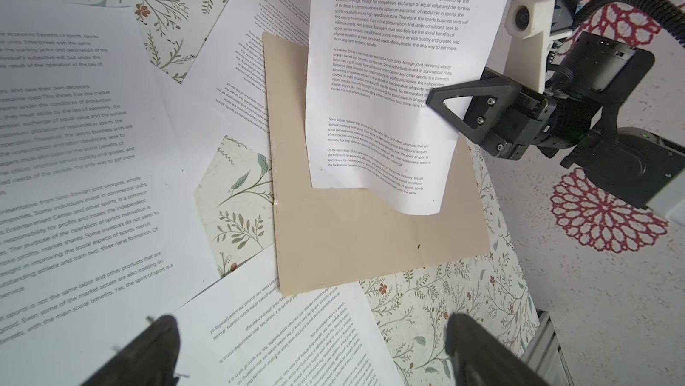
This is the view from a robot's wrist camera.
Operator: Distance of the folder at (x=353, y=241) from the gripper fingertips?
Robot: around 28.4 centimeters
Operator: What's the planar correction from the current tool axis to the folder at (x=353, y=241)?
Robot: right by 4.7 centimeters; down by 15.9 centimeters
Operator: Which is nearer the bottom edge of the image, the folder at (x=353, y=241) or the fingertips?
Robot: the fingertips
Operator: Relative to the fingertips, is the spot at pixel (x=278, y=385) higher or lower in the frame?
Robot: lower
